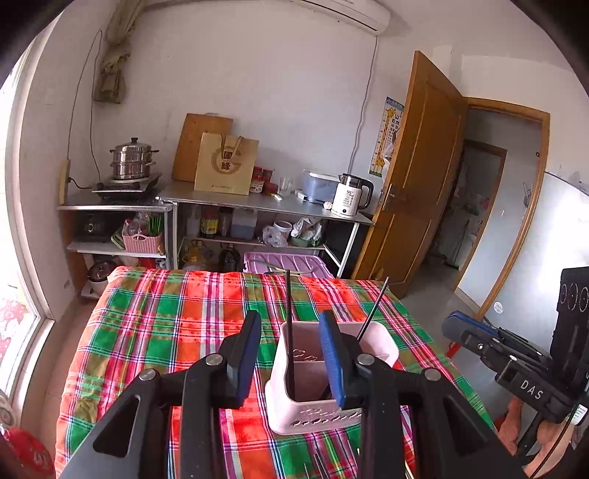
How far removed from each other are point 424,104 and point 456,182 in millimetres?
2274

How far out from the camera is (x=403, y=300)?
1990 millimetres

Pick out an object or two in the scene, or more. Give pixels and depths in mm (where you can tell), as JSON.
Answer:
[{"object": "pink basket", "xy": [313, 416], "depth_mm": 229}, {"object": "black chopstick", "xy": [289, 332]}, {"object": "plaid tablecloth", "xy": [166, 324], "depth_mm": 361}]

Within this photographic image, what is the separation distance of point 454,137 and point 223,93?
170.0 cm

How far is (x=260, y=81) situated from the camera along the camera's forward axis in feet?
3.646

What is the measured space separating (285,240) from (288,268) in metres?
0.205

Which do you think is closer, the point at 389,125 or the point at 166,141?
the point at 166,141

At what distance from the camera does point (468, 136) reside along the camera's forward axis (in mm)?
2058

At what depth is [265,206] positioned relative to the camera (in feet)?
3.644

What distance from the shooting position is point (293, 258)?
1.526 metres

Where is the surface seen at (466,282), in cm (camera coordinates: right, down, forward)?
(224.5, 31.4, 225.6)

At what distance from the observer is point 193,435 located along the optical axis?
42mm

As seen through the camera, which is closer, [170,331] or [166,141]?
[170,331]

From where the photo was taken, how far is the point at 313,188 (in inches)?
53.70

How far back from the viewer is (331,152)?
1.476 m

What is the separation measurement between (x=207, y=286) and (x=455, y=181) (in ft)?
11.468

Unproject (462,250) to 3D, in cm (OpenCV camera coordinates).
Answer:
(296.7, -13.2, 312.1)

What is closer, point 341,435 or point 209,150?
point 341,435
